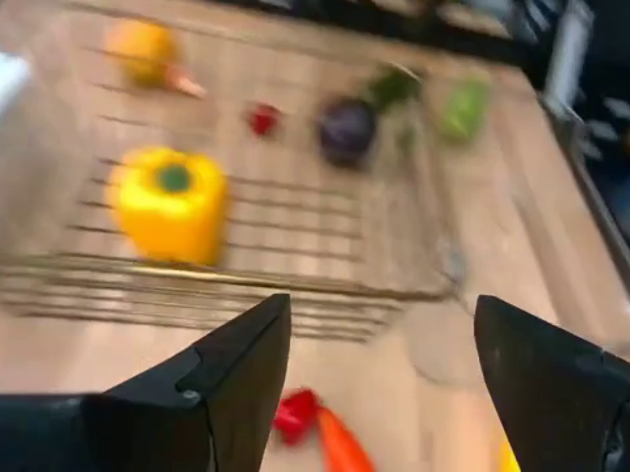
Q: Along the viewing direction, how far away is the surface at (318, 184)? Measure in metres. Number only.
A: 0.420
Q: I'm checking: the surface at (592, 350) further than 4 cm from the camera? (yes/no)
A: yes
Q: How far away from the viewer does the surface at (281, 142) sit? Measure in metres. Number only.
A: 0.449
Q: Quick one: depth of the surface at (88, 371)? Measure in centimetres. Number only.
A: 28.0
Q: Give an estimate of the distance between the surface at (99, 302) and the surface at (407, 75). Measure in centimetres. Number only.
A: 42.1
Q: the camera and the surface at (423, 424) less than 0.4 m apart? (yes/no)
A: yes
